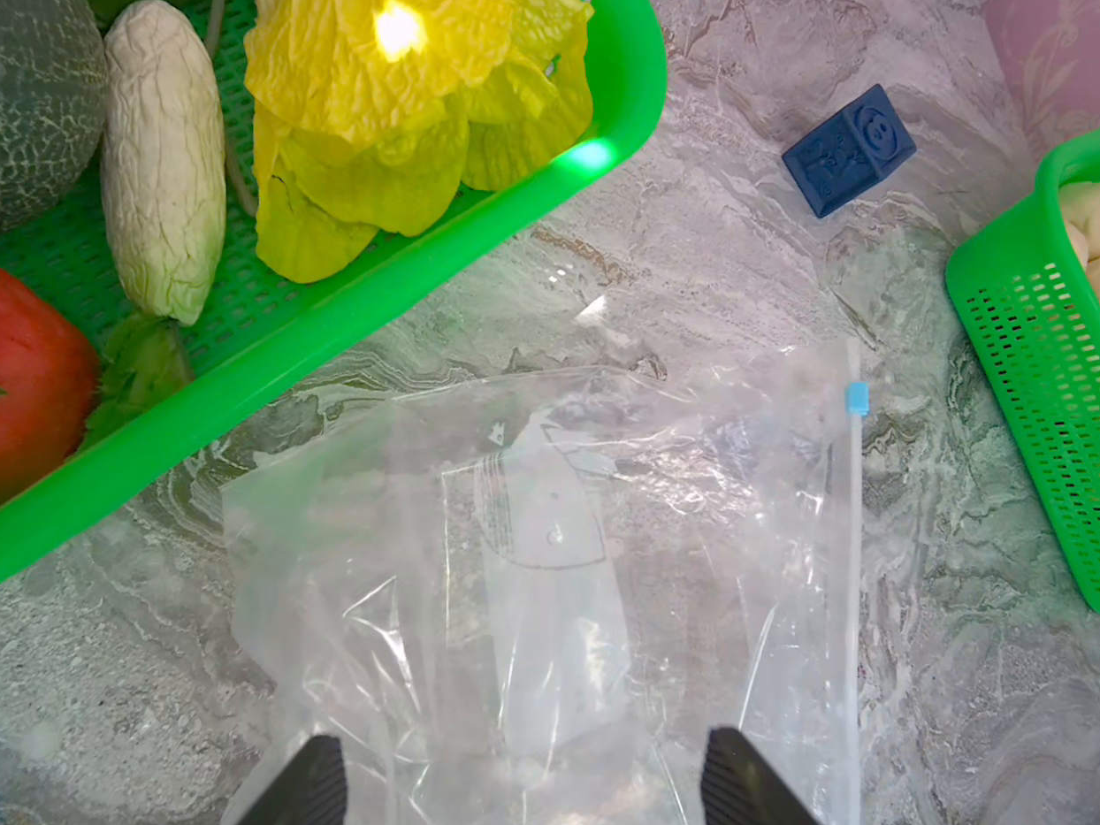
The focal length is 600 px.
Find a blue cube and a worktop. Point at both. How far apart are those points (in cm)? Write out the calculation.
Blue cube: at (851, 149), depth ≈ 40.7 cm
Worktop: at (715, 37), depth ≈ 44.1 cm
Gap in the image plane ≈ 12.3 cm
Depth gap = 44.1 - 40.7 = 3.4 cm
Total distance = √(gap in the image plane² + depth gap²) = √(12.3² + 3.4²) = 12.8 cm
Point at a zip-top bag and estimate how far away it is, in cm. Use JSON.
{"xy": [538, 542], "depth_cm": 31.4}
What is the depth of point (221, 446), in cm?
26.4
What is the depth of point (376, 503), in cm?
28.6
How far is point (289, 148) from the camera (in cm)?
23.6
